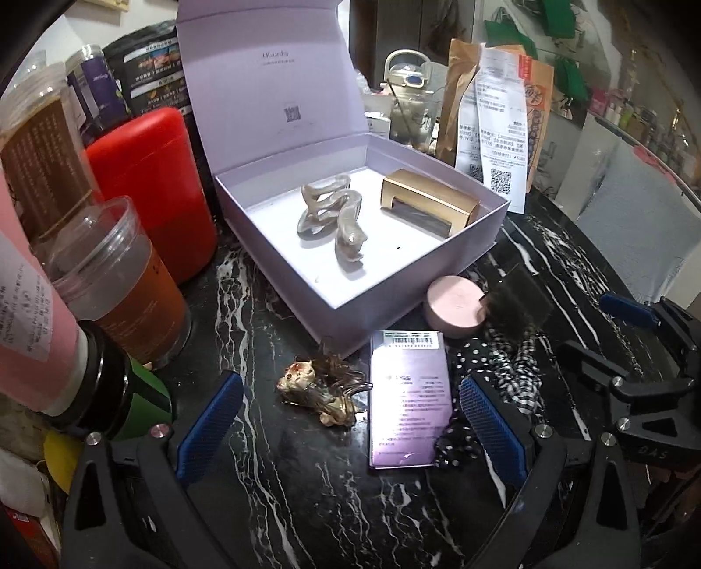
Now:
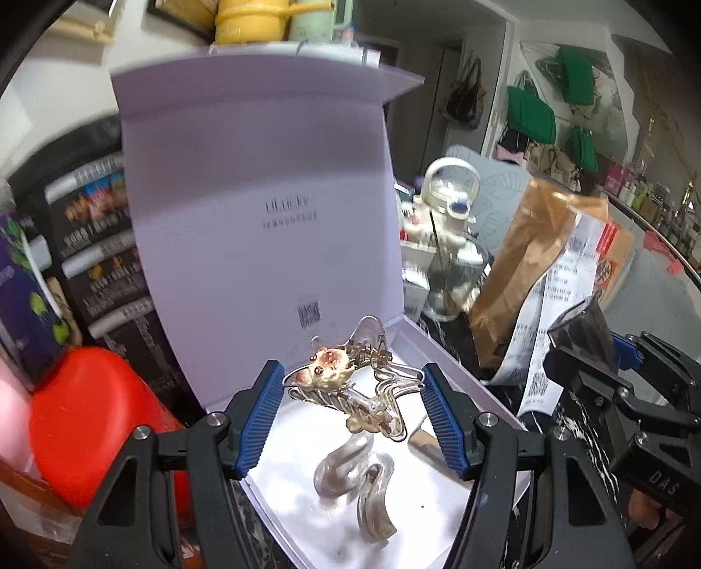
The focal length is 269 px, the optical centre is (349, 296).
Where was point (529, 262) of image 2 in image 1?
[459, 85]
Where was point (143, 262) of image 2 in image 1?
[187, 84]
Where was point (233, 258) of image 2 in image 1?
[243, 78]
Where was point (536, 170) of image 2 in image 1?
hidden
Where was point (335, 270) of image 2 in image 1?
[309, 90]
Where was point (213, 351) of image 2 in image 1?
[226, 131]
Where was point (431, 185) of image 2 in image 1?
[391, 68]
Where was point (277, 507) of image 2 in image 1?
hidden
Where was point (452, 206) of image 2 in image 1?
[408, 79]
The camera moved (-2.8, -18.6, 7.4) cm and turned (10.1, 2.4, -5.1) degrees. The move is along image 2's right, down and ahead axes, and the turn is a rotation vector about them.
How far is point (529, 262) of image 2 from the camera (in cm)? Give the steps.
Same point in image 1: (459, 85)
Lens distortion: too large to triangulate
Estimated depth: about 23.5 cm
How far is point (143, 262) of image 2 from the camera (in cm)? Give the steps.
Same point in image 1: (187, 84)
Lens distortion: too large to triangulate
Estimated depth: about 13.3 cm
